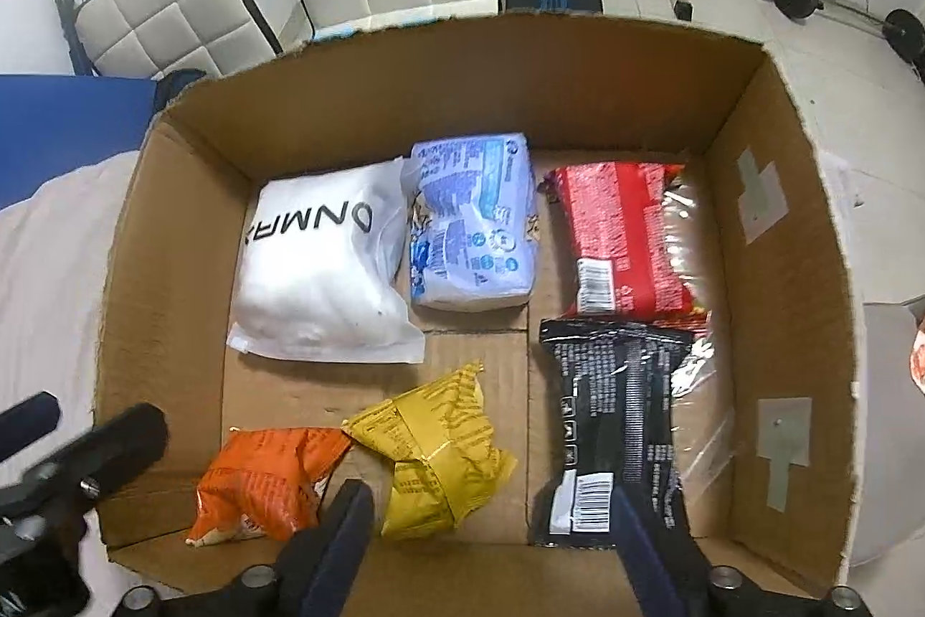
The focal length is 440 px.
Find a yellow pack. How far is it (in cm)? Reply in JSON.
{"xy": [437, 453], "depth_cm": 18.9}
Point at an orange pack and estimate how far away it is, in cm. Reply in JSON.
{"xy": [264, 482], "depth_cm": 18.9}
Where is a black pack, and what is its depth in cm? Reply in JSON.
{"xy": [607, 417], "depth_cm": 20.4}
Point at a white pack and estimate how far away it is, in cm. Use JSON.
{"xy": [322, 274], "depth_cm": 19.2}
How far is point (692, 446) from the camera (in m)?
0.222
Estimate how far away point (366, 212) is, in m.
0.195
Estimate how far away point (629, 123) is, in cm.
21.9
